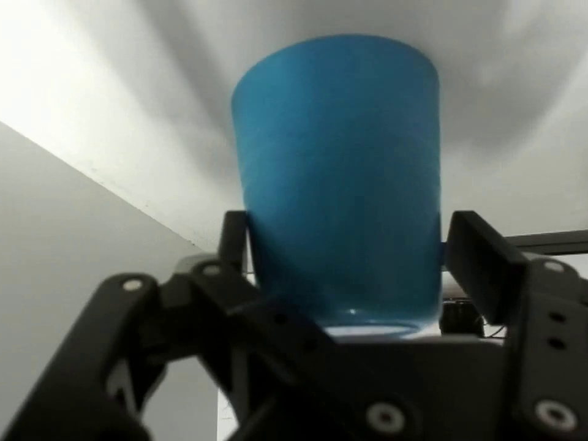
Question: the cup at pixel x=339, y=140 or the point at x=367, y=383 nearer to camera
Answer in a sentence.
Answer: The point at x=367, y=383 is nearer.

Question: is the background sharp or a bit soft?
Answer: a bit soft

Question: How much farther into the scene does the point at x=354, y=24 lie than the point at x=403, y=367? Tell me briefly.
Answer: Roughly 3.9 centimeters farther from the camera.

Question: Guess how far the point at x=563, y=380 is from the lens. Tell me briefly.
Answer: Approximately 7.7 centimeters.

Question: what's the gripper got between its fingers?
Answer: a blue cup

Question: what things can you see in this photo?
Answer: a blue cup, black gripper fingers, pale surfaces, a small dark object and a thin wire

